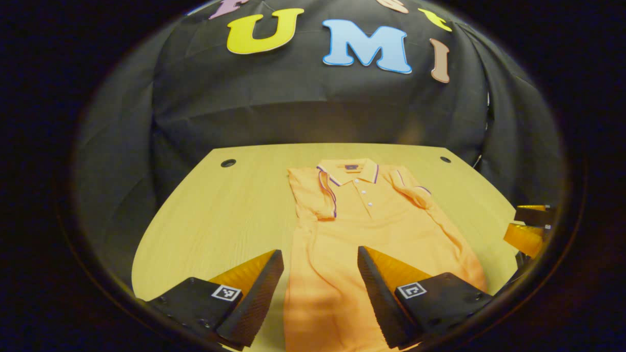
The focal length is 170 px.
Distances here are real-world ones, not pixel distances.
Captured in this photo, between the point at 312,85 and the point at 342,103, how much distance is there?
142 mm

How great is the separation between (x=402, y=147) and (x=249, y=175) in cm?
63.0

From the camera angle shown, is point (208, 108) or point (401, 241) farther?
point (208, 108)

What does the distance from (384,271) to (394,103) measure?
2.300ft

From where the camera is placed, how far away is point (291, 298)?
0.600 feet

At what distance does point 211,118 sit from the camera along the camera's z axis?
59.8 cm

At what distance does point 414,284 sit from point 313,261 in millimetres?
210

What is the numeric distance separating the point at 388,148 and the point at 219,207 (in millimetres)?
650

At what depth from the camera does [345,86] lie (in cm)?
53.1

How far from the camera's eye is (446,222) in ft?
0.907

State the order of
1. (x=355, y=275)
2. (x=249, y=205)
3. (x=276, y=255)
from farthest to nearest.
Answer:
(x=249, y=205)
(x=355, y=275)
(x=276, y=255)

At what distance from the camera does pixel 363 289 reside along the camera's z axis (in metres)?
0.191

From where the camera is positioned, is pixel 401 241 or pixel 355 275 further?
pixel 401 241

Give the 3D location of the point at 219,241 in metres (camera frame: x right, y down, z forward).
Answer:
(-0.191, 0.150, 0.270)

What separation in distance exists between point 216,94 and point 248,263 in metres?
0.737

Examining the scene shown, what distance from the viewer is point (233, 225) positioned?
1.015 ft

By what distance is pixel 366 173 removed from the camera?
0.446 metres

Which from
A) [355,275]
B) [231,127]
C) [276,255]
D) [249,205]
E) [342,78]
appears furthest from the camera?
[231,127]

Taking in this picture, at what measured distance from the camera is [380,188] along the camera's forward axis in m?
0.400

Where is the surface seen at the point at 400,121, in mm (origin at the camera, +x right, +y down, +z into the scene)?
(381, -277, 613)

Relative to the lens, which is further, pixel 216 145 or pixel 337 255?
pixel 216 145

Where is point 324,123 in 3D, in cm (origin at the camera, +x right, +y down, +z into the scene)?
(4.6, -23.9, 62.2)

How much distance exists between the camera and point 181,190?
1.297 ft
